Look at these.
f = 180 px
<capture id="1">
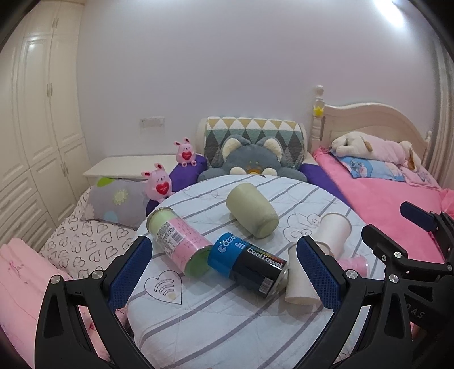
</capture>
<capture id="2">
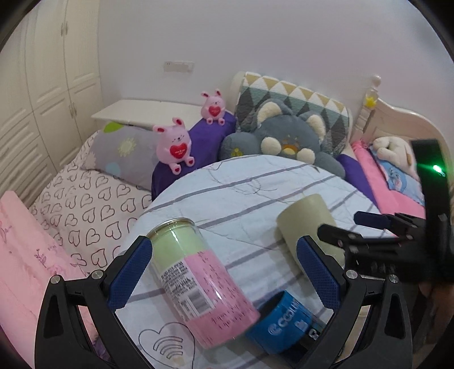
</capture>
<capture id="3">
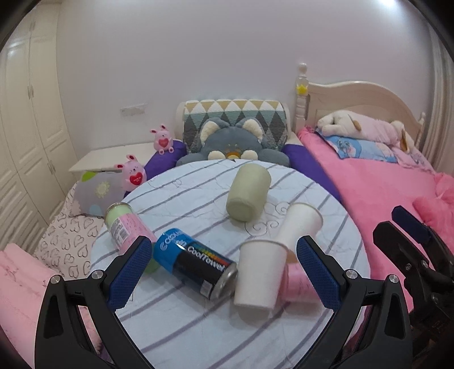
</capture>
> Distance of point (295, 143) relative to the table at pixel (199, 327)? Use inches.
About 41.3in
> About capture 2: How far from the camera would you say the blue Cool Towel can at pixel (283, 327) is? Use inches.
About 4.3in
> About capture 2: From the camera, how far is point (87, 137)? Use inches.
About 51.6in
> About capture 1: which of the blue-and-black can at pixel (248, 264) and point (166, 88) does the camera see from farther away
Point (166, 88)
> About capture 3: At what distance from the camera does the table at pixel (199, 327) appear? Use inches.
About 6.9in
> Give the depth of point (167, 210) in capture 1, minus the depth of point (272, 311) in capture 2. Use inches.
7.7in
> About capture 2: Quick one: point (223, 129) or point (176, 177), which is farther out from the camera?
Point (223, 129)
